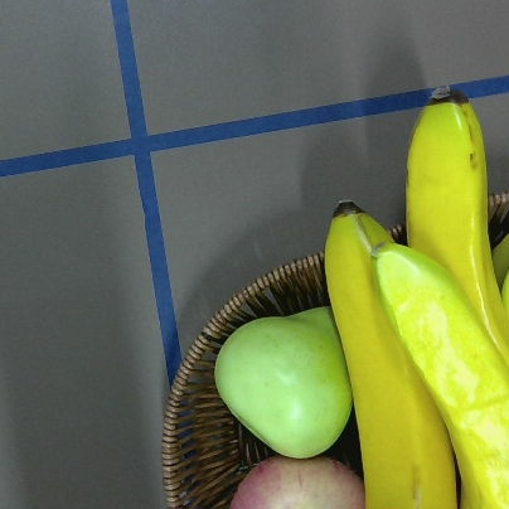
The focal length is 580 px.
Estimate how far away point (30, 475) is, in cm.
36.3
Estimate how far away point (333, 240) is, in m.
0.286
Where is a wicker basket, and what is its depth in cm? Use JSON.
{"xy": [211, 452], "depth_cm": 33.2}
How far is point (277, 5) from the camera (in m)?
0.352
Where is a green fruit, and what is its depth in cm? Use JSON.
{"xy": [280, 367], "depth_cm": 27.9}
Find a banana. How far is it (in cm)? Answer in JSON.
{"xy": [446, 187], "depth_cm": 26.4}
